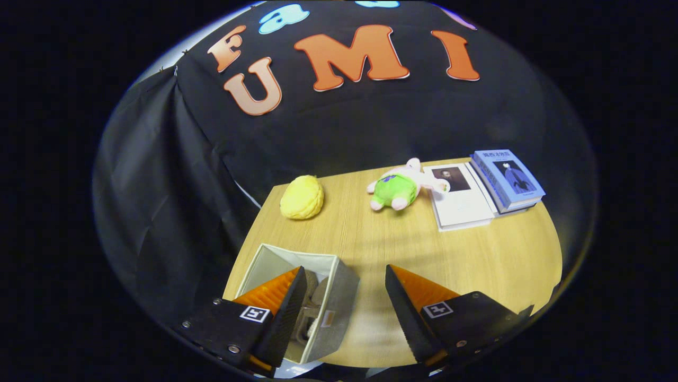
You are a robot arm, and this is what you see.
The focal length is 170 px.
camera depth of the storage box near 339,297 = 0.26 meters
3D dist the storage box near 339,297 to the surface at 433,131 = 0.75 meters
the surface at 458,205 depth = 0.42 meters
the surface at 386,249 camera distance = 0.44 meters
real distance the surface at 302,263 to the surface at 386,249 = 0.23 meters
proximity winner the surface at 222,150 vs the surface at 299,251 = The surface at 299,251
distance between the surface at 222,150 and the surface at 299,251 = 0.82 meters
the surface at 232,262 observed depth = 0.88 meters
